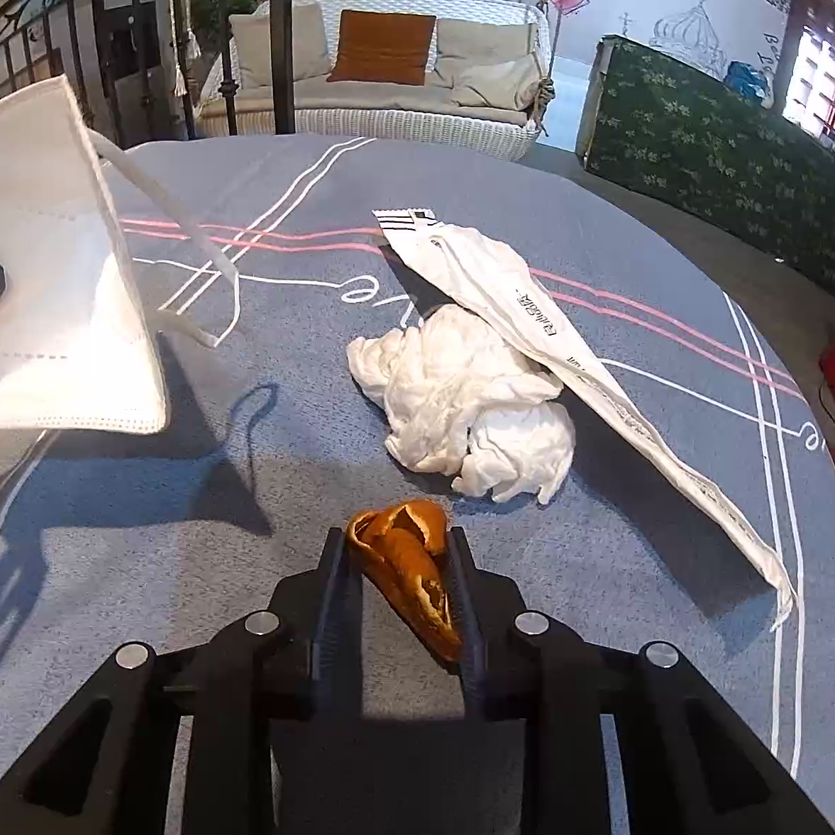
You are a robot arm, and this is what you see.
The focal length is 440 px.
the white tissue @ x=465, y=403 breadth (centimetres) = 5.8
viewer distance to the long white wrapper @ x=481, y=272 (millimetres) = 180
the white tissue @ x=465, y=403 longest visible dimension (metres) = 0.091
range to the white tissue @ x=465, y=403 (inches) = 5.7
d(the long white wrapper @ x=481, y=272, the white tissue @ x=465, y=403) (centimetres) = 7.1
